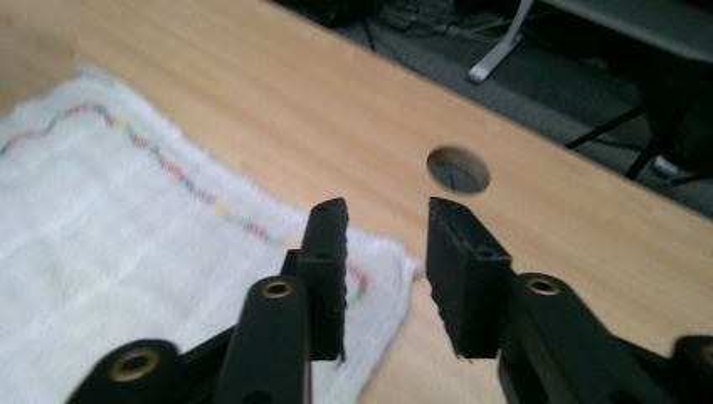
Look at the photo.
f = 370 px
1. Is the spot at pixel [466, 42] nearer to the point the photo was taken from than the spot at pixel [24, 361]? (Y/N)
N.
2. Checking: how far is the spot at pixel [501, 281] from the spot at pixel [614, 138]?
~1702 millimetres.
3. How far does the camera sit from the spot at pixel [234, 73]?
~302 millimetres.
4. What depth does the camera see the spot at pixel [501, 281] at?
~70 millimetres.
5. the depth at the spot at pixel [614, 138]?
~1429 millimetres.
6. Depth of the spot at pixel [695, 307] from the viewer?
~236 millimetres.
7. Taking depth into account, what's the distance between the spot at pixel [466, 42] and the spot at pixel [675, 281]?
~1687 millimetres.
8. Roughly how far is the spot at pixel [24, 361] from the spot at pixel [234, 73] in the actual scene?
~231 millimetres.
